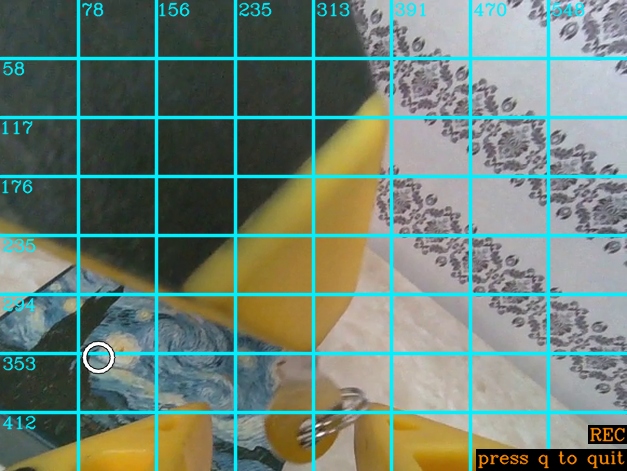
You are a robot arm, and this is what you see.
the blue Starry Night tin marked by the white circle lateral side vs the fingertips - Left.
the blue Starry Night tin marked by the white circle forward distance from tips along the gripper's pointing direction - 120 mm.
